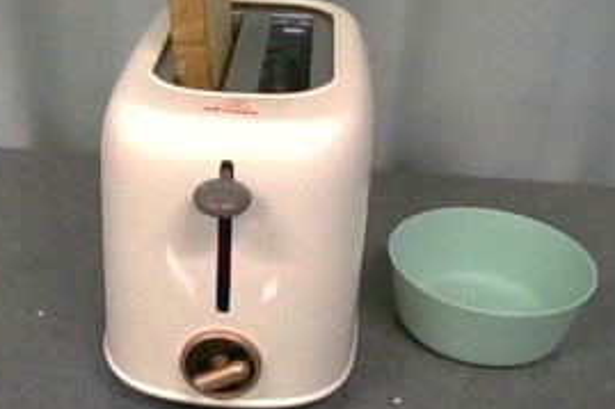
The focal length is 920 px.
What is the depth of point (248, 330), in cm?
42.9
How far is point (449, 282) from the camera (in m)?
0.587
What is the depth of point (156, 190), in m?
0.402
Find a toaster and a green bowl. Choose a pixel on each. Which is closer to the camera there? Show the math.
Toaster: at (234, 188), depth ≈ 38.1 cm
Green bowl: at (492, 286), depth ≈ 58.4 cm
Compare the depths: 38.1 < 58.4
Closer to the camera: toaster
